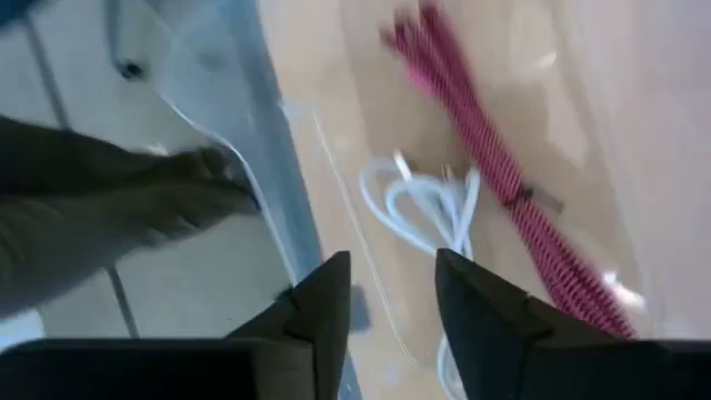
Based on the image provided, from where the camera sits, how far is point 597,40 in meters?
0.136

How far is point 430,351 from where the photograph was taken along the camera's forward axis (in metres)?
0.196

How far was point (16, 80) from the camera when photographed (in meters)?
1.595

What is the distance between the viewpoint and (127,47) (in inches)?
50.45

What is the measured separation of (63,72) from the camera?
4.797ft

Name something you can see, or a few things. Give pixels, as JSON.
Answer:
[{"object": "thin white cable", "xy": [428, 200]}, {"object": "red braided cable", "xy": [478, 132]}]

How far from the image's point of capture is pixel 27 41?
4.951ft

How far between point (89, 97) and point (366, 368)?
1706 millimetres

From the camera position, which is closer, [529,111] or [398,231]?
[529,111]

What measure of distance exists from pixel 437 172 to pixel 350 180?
0.151ft

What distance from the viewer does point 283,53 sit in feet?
0.619

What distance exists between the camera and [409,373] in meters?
0.205

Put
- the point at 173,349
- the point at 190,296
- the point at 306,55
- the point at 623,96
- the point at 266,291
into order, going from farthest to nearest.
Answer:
the point at 190,296
the point at 266,291
the point at 306,55
the point at 623,96
the point at 173,349

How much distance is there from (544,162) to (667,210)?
0.048m

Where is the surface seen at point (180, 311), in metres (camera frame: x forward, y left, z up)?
(1.551, 0.764, -0.473)

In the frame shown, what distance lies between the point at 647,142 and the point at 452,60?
82 millimetres

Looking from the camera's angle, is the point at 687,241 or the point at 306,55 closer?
the point at 687,241

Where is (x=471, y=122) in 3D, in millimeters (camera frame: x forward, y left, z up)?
(155, -49, 34)
